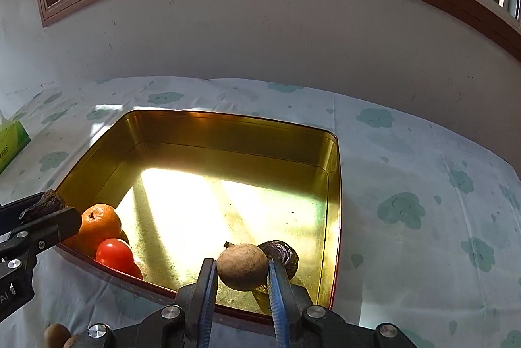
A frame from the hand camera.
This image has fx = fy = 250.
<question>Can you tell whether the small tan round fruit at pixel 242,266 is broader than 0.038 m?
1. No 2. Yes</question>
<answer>1. No</answer>
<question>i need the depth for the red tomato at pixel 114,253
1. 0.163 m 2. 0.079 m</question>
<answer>1. 0.163 m</answer>
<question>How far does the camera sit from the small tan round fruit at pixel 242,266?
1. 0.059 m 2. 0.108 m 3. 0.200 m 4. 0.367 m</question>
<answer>2. 0.108 m</answer>
